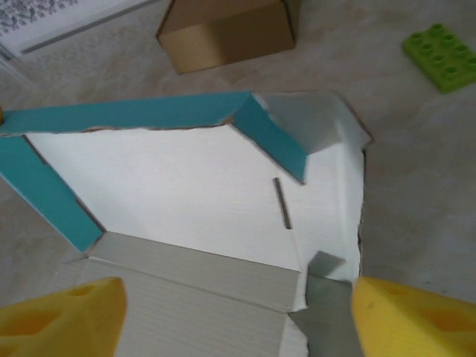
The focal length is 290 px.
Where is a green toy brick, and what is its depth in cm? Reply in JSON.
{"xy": [439, 52], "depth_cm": 22.6}
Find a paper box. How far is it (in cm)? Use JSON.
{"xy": [213, 195], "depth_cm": 17.2}
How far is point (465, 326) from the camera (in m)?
0.067
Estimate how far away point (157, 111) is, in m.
0.126
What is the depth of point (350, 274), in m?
0.176
